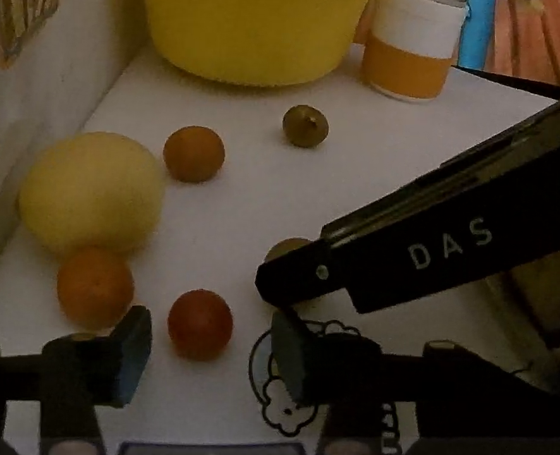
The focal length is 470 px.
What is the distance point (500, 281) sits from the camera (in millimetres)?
213

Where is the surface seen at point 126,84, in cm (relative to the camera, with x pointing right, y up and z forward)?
(-11.8, 11.2, 34.0)

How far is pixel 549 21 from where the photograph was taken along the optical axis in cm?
76.1

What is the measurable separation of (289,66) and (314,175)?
0.10 metres

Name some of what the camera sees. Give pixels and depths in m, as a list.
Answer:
- small reddish-orange fruit (200,325): 0.163 m

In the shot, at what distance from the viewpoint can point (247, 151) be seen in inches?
11.38

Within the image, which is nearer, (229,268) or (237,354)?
(237,354)

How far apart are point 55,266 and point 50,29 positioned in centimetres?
11.9

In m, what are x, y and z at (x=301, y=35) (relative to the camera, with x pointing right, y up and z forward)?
(0.018, 0.132, 0.304)

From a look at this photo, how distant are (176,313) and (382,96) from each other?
0.971 feet

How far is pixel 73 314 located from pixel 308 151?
0.19 m

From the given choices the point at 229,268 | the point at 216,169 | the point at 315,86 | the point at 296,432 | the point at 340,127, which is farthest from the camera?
the point at 315,86

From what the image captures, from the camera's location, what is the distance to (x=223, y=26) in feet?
0.96

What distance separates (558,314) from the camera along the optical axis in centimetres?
18.8

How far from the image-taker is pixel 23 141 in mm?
189

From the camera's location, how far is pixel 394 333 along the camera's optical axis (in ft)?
0.64

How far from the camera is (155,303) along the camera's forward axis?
187mm

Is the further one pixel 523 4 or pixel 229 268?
pixel 523 4
